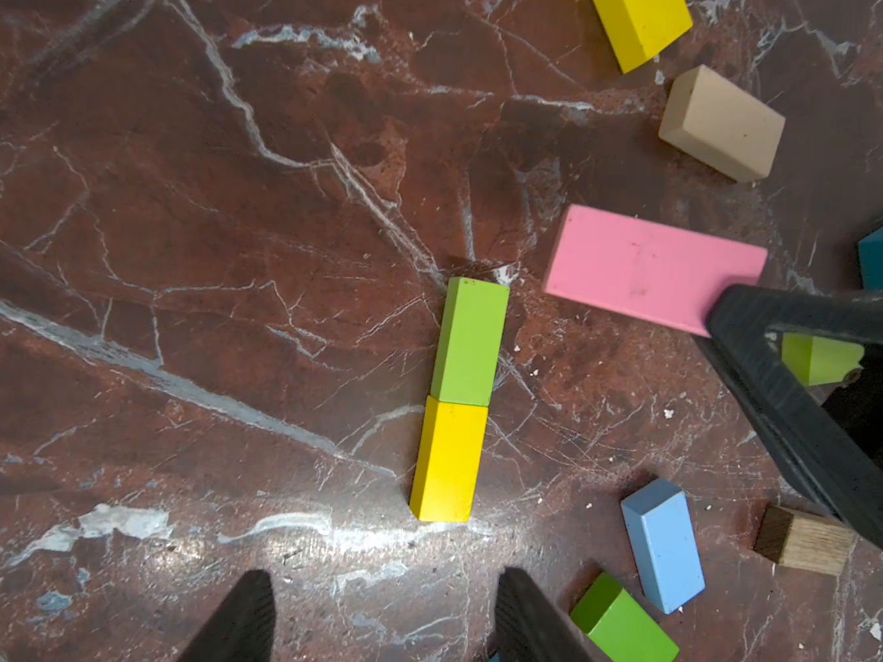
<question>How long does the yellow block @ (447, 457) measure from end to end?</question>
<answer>0.049 meters.</answer>
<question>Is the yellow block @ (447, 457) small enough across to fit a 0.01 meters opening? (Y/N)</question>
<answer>N.</answer>
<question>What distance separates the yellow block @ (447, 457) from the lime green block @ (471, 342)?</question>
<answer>0.048 meters.</answer>
